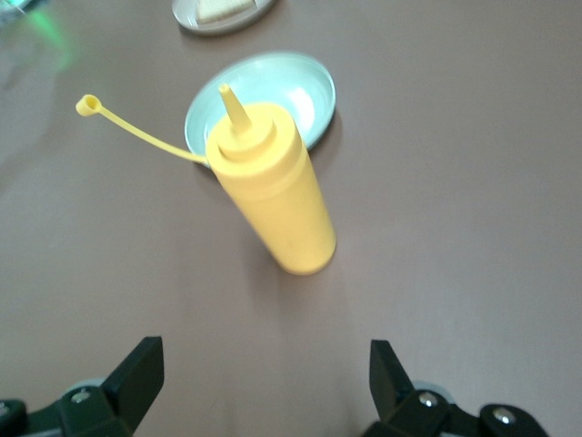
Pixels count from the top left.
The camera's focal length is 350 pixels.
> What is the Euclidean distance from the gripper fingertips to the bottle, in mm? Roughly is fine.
105 millimeters
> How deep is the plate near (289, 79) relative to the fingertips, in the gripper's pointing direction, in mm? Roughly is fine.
343 millimeters
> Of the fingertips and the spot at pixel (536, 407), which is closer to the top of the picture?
The fingertips
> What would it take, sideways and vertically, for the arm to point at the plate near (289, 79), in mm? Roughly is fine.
Right: 9 millimeters and up: 213 millimeters
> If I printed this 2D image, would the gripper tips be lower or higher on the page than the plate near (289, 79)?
Lower
